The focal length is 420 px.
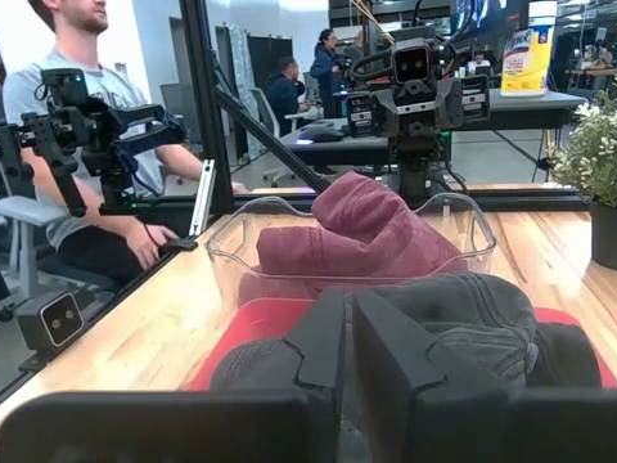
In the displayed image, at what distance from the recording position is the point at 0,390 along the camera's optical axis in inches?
15.02

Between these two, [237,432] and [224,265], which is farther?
[224,265]

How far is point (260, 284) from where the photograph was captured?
378mm

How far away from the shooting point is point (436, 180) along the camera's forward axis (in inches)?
28.35

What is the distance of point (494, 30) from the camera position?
3.206 ft

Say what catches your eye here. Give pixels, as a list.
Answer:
- seated person (130,90)

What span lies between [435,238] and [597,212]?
21.4 cm

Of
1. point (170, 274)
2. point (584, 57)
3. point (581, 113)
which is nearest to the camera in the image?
point (581, 113)

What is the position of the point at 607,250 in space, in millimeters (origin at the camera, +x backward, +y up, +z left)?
(-487, -22, -353)

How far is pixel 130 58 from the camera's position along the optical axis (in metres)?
3.660

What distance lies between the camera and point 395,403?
2.86 inches

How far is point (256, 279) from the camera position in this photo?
378 mm

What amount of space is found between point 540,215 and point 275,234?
496 mm

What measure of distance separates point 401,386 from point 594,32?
474.9cm

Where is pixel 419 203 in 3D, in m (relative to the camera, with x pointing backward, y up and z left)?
(-0.700, 0.046, -0.187)

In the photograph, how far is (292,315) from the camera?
0.342 m

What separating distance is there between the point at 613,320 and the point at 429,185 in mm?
369

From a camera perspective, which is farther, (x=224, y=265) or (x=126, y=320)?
(x=126, y=320)
